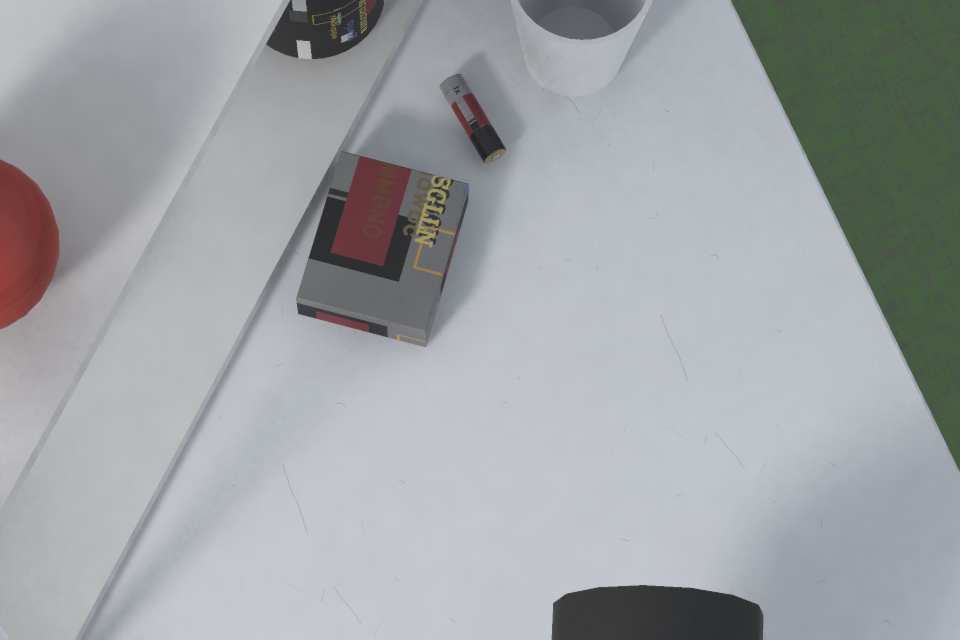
Is the battery @ column 472, row 118 more distant from the camera than 3 meters? Reply YES or NO.

NO

Where along the depth axis is the box @ column 383, row 249, counting from the camera?

1.51 meters

Determine the distance from the box @ column 383, row 249 to point column 248, row 261.

0.07 meters

Tell me how far it is between the battery @ column 472, row 118 and point column 917, row 598.

0.35 meters

